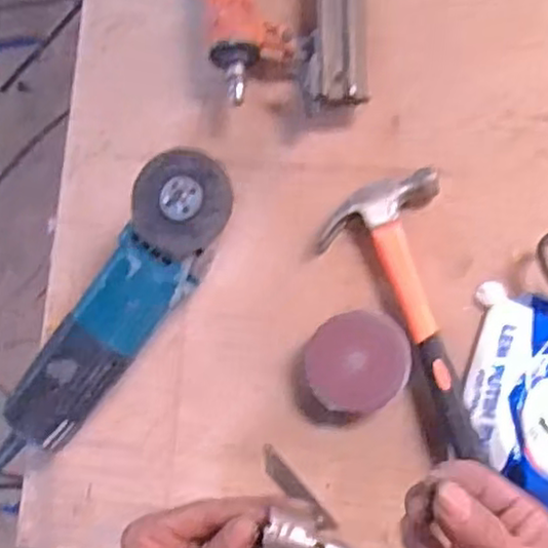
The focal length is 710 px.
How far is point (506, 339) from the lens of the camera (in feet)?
1.798

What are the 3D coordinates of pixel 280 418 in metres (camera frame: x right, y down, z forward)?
(0.005, 0.120, 0.571)

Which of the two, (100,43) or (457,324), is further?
(100,43)

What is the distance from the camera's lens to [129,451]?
57.8 centimetres

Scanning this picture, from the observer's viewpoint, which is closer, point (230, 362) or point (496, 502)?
point (496, 502)

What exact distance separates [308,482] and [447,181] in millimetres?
272

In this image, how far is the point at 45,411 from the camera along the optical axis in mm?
536

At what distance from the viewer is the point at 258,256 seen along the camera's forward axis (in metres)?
0.600

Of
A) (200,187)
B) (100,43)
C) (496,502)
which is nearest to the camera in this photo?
(496,502)

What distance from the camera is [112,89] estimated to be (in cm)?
63.9

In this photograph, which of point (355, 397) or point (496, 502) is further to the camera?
point (355, 397)

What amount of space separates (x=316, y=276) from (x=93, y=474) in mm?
249

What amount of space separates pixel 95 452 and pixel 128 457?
0.093 ft

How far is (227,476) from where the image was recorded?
0.567m

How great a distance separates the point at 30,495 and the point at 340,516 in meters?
0.260

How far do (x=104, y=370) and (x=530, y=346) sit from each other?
0.328 m

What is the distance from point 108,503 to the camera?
573mm

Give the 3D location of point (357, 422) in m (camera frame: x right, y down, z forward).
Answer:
(0.067, 0.120, 0.556)

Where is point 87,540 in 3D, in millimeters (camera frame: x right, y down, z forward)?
(-155, 222, 566)

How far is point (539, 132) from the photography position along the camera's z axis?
0.593 metres

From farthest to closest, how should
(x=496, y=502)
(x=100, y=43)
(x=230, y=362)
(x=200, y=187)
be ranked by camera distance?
1. (x=100, y=43)
2. (x=230, y=362)
3. (x=200, y=187)
4. (x=496, y=502)

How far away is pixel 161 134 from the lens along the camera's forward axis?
2.062ft

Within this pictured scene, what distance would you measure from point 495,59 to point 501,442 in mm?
311
